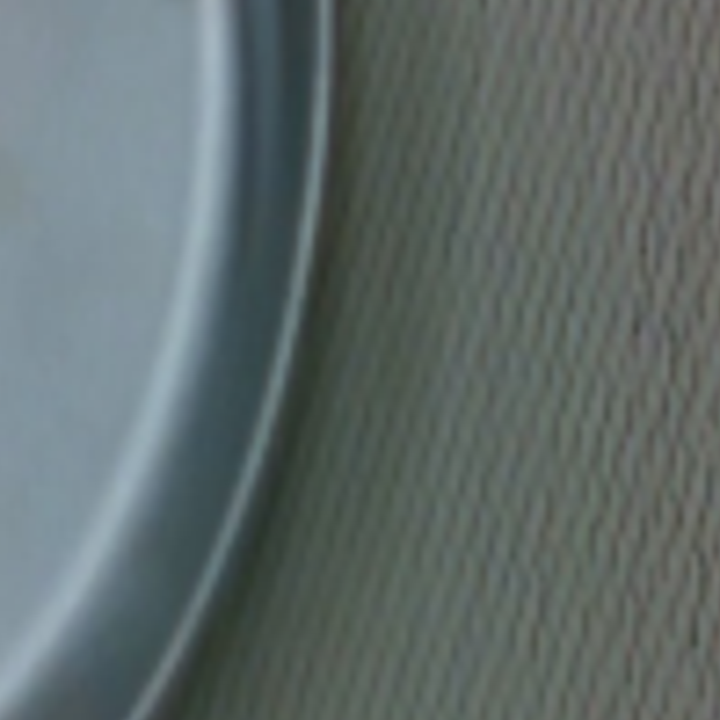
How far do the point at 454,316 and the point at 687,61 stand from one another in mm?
34

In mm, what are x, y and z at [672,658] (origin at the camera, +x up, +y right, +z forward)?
(-23, 36, 206)

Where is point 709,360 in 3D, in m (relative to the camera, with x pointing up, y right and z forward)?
(0.000, 0.040, 0.209)

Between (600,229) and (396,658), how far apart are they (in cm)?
4.1

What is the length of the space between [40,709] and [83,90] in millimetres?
51

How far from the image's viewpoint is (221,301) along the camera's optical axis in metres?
0.215

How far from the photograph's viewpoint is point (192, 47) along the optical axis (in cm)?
22.0

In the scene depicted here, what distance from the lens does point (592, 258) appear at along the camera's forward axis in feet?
0.696

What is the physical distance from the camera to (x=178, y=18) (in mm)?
221

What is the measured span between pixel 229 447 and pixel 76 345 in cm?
2.2

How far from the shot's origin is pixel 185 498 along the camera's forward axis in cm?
21.1

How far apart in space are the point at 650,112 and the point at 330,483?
0.048m

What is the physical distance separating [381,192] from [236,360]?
0.073 ft

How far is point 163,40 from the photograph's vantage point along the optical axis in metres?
0.221

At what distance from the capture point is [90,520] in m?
0.215

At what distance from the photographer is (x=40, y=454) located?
8.53 inches

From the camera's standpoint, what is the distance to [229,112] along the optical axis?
218 millimetres

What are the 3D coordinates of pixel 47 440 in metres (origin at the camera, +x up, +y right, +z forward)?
(-0.007, -0.038, 0.217)
